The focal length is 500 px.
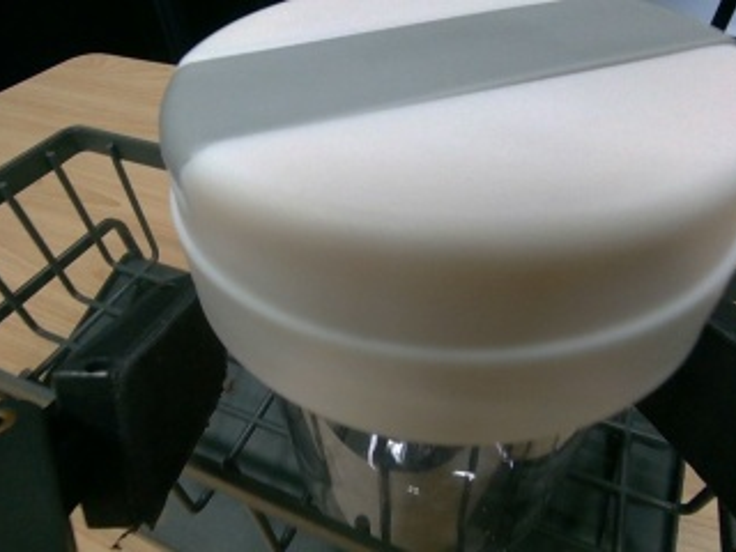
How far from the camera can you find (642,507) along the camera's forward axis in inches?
6.18

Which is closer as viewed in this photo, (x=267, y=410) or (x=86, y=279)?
(x=267, y=410)

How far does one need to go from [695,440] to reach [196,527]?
16.1cm

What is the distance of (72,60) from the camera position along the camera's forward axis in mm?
512

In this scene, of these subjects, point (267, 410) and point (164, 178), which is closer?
point (267, 410)

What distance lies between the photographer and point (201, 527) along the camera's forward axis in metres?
0.17

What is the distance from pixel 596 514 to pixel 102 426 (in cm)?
15.5

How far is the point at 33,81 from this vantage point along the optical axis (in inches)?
18.77

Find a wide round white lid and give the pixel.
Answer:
[472, 219]

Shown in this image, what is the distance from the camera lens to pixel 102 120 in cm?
41.1

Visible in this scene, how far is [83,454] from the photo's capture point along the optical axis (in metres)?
0.06

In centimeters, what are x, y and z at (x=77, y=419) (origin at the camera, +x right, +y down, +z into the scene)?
(-3.6, 1.8, 6.2)

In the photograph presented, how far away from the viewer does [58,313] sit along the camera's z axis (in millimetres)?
256

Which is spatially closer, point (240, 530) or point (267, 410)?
point (240, 530)

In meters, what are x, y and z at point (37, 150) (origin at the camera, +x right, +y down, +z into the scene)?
(-0.116, -0.044, 0.175)

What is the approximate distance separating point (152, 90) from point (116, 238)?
21.4cm

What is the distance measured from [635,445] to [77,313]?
0.845ft

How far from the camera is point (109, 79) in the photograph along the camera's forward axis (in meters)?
0.47
